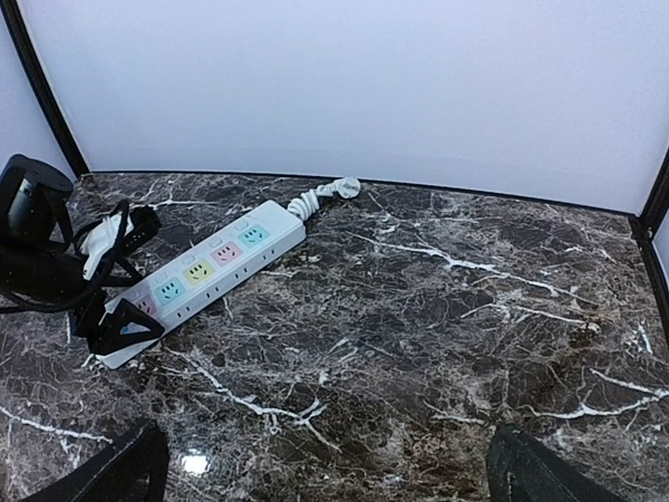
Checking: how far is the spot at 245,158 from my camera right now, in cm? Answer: 65.8 cm
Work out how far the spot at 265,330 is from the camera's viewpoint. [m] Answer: 0.409 m
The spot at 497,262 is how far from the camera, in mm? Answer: 440 mm
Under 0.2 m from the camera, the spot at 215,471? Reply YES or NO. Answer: NO
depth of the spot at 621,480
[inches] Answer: 9.3 in
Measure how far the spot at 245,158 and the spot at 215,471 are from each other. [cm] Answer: 51.6 cm
